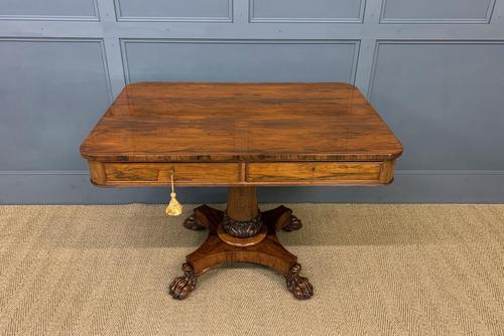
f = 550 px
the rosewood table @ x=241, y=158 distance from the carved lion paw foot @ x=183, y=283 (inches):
28.5
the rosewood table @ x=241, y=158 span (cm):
111.6
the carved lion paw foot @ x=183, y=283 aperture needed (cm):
8.5
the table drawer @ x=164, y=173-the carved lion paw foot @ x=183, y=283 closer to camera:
table drawer
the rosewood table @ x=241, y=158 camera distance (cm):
182.0
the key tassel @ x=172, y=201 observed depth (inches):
77.1
